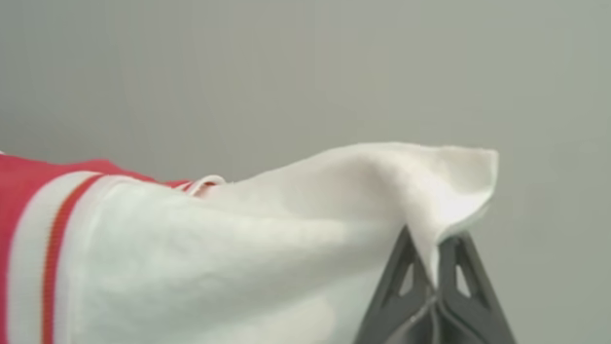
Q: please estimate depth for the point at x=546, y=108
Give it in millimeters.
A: About 272 millimeters.
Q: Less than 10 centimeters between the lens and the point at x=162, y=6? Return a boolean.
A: False
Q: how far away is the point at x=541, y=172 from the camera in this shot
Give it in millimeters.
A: About 286 millimeters.
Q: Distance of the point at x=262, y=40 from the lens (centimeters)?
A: About 31.2 centimeters.
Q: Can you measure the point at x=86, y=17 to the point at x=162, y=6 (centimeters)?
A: About 5.2 centimeters.
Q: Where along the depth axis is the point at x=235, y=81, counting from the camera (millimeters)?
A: About 324 millimeters.
